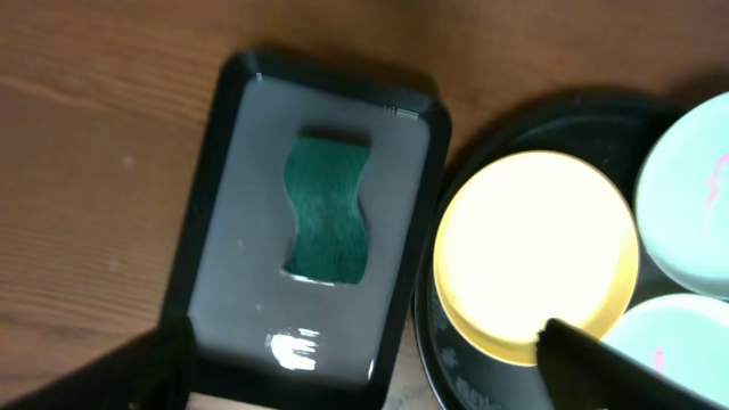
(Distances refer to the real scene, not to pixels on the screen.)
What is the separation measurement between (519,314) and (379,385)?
0.142m

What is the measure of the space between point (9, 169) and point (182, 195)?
5.71 inches

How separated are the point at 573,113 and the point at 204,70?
12.99 inches

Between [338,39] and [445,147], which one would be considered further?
[338,39]

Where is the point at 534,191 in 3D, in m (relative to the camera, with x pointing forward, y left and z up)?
(0.335, -0.152, 0.012)

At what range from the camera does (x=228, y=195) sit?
1.050 ft

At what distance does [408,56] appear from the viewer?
1.087 ft

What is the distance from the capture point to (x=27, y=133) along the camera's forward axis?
1.020 feet

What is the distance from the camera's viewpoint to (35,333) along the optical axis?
12.32 inches

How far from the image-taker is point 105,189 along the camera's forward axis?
0.315 m

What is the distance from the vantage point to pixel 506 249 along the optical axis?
0.335 metres

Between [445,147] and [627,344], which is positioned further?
[627,344]

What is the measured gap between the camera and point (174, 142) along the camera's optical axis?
1.046 ft

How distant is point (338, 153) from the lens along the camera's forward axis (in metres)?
0.296

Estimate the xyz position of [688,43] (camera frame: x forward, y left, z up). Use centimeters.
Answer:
(34.8, -30.6, 15.3)

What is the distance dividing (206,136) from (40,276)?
0.642 ft

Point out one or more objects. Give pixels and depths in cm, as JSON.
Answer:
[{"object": "sponge", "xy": [328, 211], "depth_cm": 29.6}]

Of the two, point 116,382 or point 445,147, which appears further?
point 445,147
